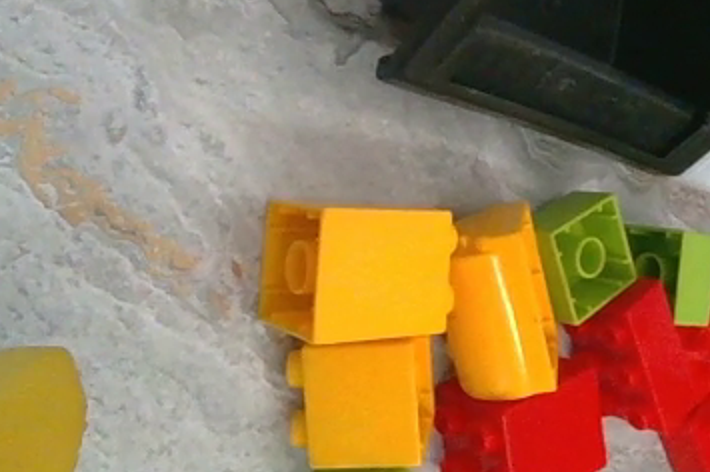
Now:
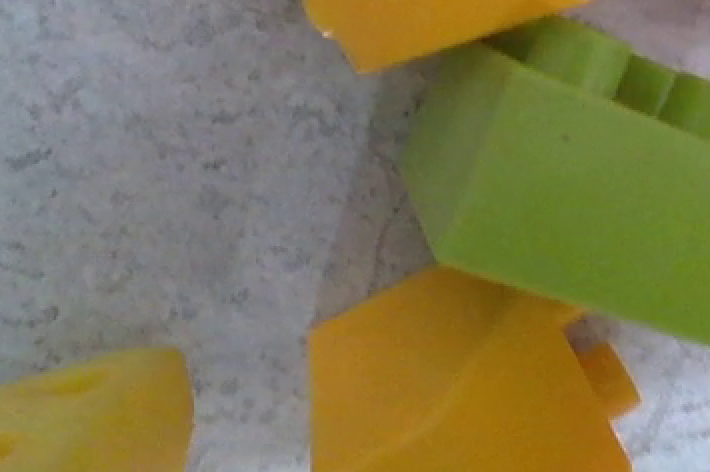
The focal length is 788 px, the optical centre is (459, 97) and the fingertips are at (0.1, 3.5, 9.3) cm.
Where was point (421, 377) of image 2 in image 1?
out of view
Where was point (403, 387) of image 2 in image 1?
out of view
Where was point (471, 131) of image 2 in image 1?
out of view
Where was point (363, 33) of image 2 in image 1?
[327, 455]
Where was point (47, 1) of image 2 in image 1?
[180, 400]
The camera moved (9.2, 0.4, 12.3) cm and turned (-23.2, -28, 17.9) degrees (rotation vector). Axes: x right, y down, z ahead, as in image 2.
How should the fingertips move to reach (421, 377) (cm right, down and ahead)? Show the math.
Same point in image 1: out of view, so can't triangulate
Estimated depth: about 8.1 cm
Right of the camera = (x - centre x) * depth / focal length = (421 - 459) * 8.1 / 788 = -0.4 cm
Down from the camera = (y - centre y) * depth / focal length = (377 - 97) * 8.1 / 788 = 2.9 cm
From the fingertips = (right, down, depth) - fingertips = (-0.4, 2.9, 8.1) - (0.1, 3.5, 9.3) = (-0.5, -0.6, -1.2) cm
Would the fingertips close on that exact spot? maybe
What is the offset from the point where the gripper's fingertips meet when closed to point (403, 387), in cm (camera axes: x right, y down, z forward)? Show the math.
Same point in image 1: out of view, so can't triangulate
Estimated depth: about 8.1 cm
Right of the camera = (x - centre x) * depth / focal length = (403 - 459) * 8.1 / 788 = -0.6 cm
Down from the camera = (y - centre y) * depth / focal length = (387 - 97) * 8.1 / 788 = 3.0 cm
From the fingertips = (right, down, depth) - fingertips = (-0.6, 3.0, 8.1) - (0.1, 3.5, 9.3) = (-0.7, -0.5, -1.2) cm
Would the fingertips close on that exact spot? maybe
